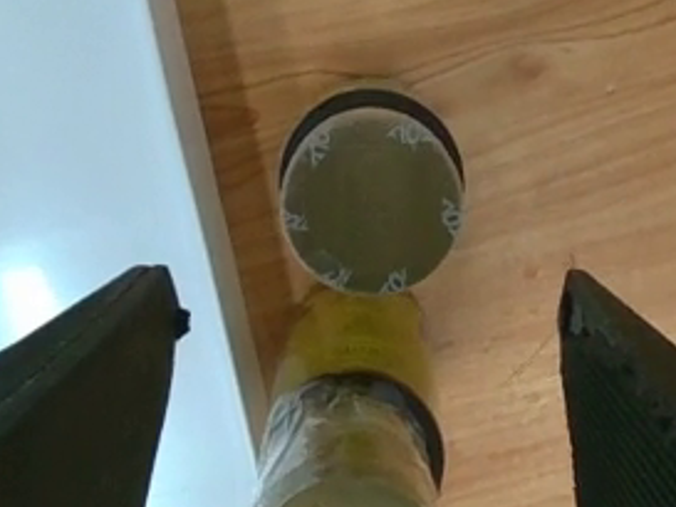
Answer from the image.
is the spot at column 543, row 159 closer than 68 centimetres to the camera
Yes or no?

Yes

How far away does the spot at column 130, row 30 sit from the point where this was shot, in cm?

30.7 centimetres

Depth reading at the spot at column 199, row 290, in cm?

31.6 centimetres

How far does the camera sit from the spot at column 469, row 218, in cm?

31.3 centimetres

